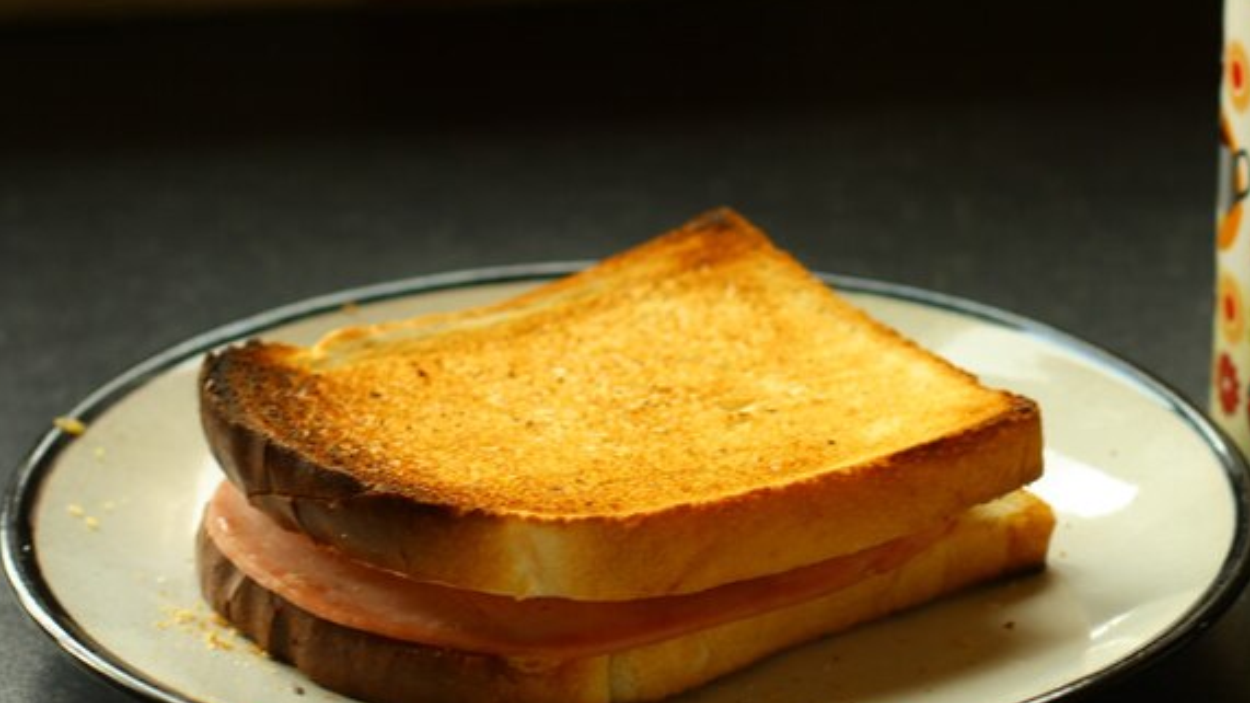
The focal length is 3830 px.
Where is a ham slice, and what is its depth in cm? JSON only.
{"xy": [506, 614], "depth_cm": 57.5}
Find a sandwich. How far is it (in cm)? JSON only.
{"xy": [605, 487], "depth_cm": 58.3}
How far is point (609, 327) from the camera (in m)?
0.658
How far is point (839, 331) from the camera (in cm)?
65.6
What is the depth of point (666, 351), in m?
0.648
